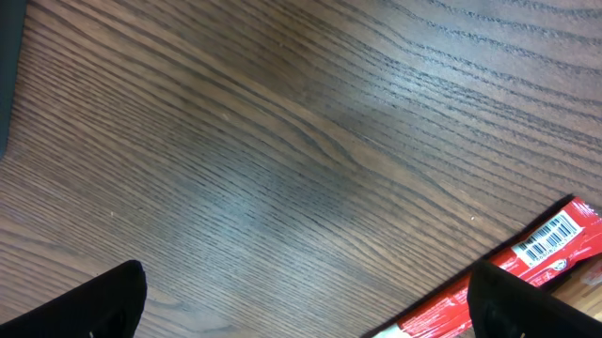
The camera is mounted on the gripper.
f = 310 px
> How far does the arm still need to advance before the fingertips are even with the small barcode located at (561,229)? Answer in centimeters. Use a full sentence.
The along-axis distance from the fingertips to the small barcode located at (561,229) works out to 6.2 centimeters.
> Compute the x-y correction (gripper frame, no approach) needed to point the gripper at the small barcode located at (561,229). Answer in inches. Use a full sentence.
The sideways and vertical offset from the gripper's axis to the small barcode located at (561,229) is 5.5 inches to the right and 1.1 inches down.
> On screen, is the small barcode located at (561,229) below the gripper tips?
No.
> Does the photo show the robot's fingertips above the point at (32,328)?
Yes.
